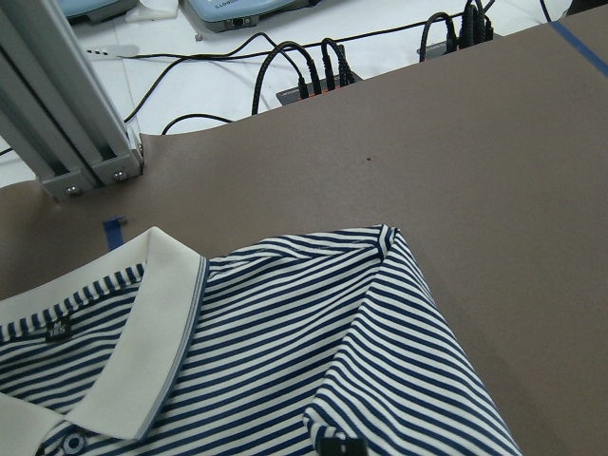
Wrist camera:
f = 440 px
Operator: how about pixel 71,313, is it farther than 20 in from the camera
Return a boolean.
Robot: False
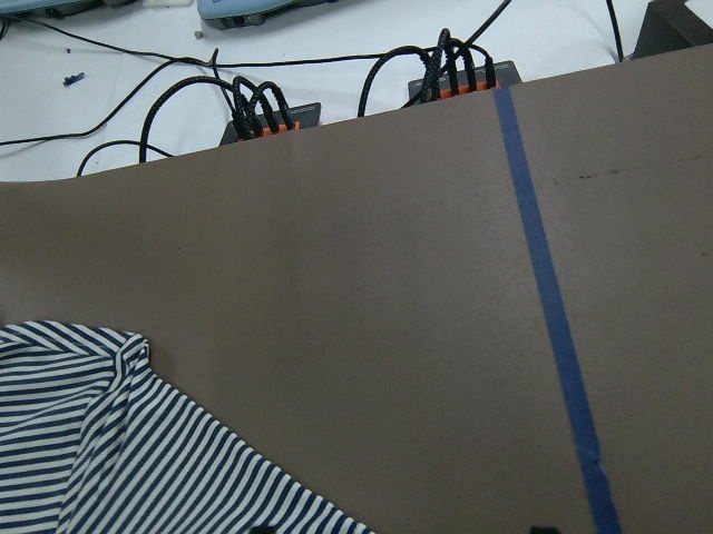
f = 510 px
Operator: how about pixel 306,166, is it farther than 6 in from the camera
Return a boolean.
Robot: True
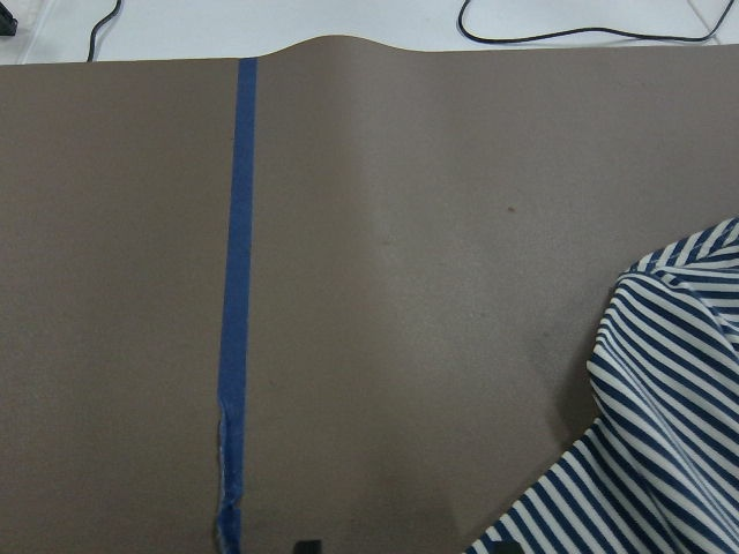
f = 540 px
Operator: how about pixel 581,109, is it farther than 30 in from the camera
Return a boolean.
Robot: False
